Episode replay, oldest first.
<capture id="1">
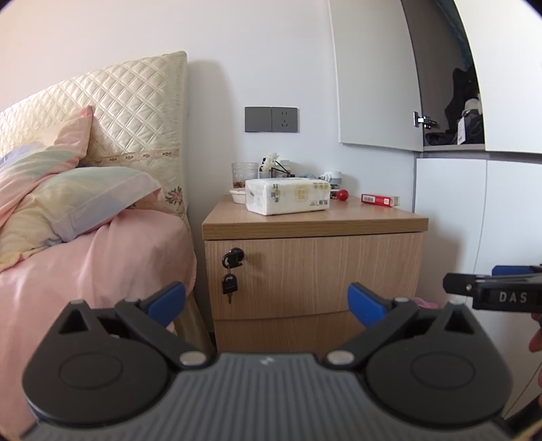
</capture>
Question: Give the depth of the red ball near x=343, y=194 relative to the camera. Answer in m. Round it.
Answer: 0.62 m.

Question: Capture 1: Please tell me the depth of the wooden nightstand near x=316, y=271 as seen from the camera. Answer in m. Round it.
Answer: 0.40 m.

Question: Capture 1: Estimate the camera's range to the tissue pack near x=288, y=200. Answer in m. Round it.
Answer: 0.42 m.

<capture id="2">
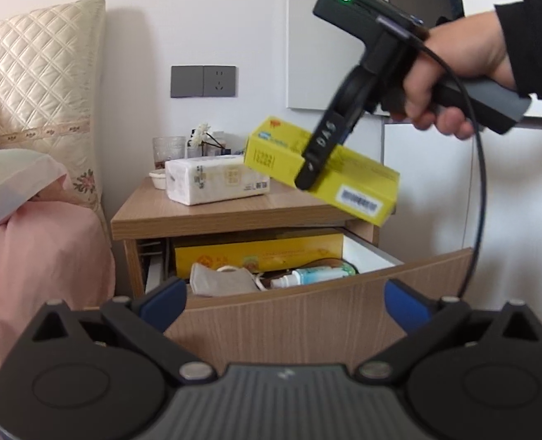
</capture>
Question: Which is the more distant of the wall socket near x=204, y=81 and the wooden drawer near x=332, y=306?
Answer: The wall socket.

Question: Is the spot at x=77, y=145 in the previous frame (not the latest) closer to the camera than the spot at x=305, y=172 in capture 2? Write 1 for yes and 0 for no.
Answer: 0

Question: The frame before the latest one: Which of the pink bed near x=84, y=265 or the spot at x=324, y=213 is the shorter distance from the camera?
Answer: The pink bed near x=84, y=265.

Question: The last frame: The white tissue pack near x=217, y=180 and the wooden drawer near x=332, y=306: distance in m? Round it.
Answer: 0.24 m.

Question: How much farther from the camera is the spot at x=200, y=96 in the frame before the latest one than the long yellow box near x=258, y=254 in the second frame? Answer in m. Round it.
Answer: 0.27 m.

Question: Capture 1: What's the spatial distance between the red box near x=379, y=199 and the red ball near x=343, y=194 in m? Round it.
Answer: 0.10 m.

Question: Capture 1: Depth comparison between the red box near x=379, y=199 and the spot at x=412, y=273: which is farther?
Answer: The red box near x=379, y=199.

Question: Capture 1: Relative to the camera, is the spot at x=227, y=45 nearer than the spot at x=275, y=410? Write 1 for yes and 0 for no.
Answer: 0

